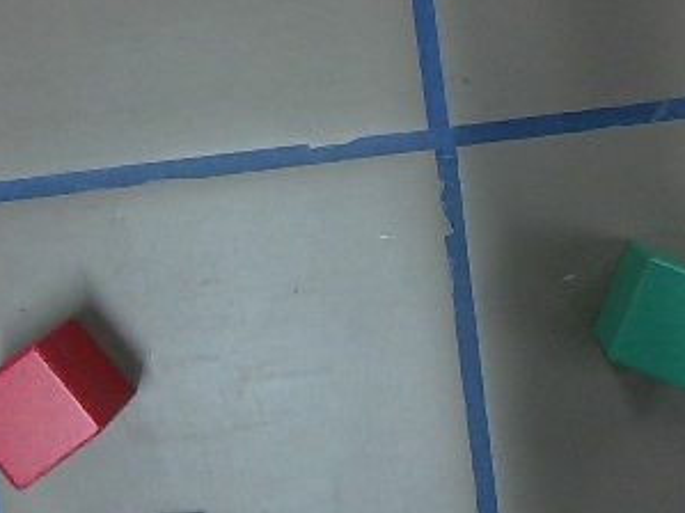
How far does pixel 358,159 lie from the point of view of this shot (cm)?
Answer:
That's 50.0 centimetres.
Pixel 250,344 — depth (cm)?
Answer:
Its depth is about 52.2 centimetres.
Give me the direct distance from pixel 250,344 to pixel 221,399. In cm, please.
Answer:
That's roughly 3.1 centimetres.
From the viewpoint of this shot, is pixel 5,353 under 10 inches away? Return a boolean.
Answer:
False
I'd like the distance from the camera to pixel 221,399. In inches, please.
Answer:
Depth: 20.8 inches.
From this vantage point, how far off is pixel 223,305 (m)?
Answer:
That's 0.519 metres.
